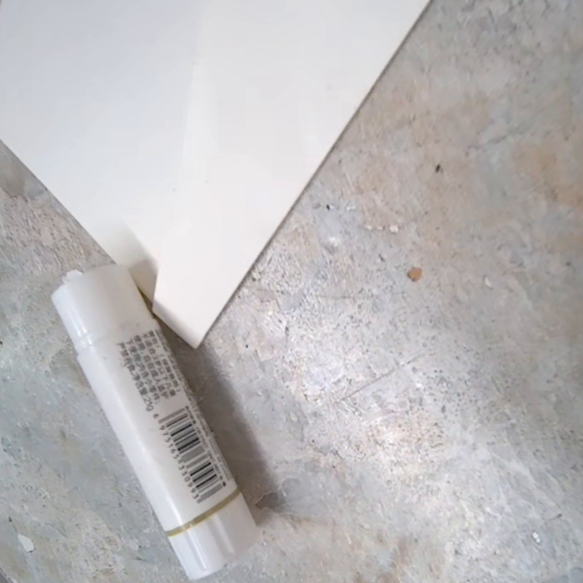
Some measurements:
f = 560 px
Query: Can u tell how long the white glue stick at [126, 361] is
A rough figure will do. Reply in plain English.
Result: Looks like 9 cm.
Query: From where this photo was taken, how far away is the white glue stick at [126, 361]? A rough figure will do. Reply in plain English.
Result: It's about 16 cm away.
